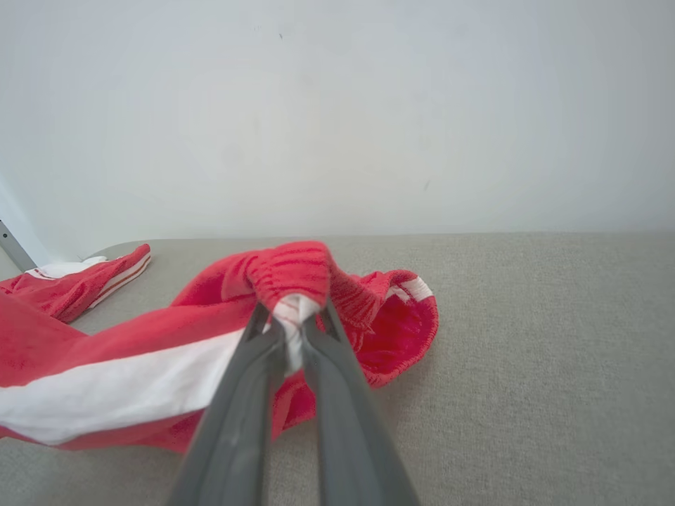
pixel [494, 207]/pixel [93, 137] farther from lens:
Pixel [93, 137].
pixel [602, 239]/pixel [493, 102] farther from lens:
Pixel [493, 102].
pixel [507, 412]/pixel [471, 257] farther from lens:
Pixel [471, 257].
real distance pixel [494, 207] to pixel [602, 239]:
7.5 inches.
pixel [125, 223] depth (from camera):
29.9 inches.
